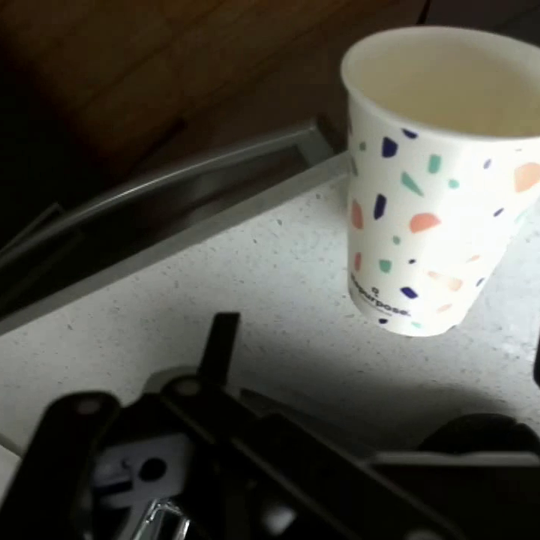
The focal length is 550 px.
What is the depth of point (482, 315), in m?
0.304
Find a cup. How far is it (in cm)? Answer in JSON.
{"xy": [475, 107], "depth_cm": 17.6}
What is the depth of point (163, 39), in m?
1.176
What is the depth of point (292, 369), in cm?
37.2
